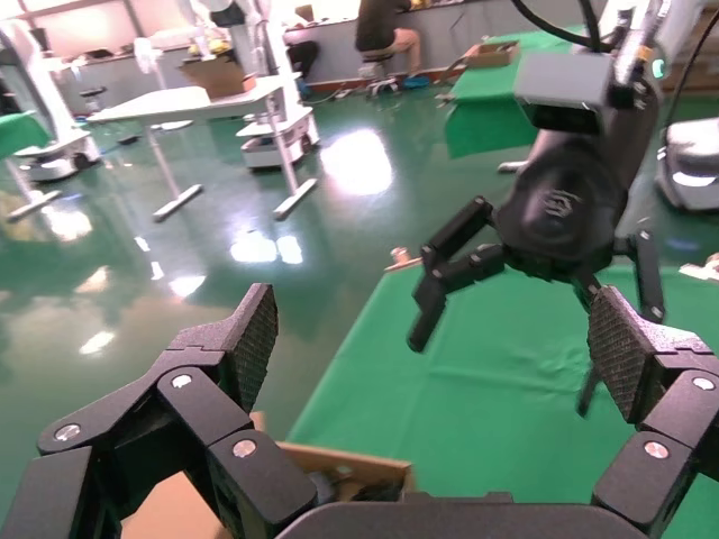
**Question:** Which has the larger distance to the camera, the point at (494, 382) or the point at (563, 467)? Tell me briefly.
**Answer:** The farther one is the point at (494, 382).

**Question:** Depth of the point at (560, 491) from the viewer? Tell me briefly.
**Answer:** The camera is 0.519 meters from the point at (560, 491).

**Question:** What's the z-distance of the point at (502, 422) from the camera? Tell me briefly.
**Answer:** Roughly 0.610 meters.

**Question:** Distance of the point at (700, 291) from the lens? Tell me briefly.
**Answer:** Depth: 0.712 meters.

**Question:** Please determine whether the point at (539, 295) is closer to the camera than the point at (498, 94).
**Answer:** yes

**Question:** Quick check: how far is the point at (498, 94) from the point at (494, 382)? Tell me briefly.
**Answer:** Around 1.319 meters.

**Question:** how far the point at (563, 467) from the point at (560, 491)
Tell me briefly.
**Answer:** Close to 0.031 meters.

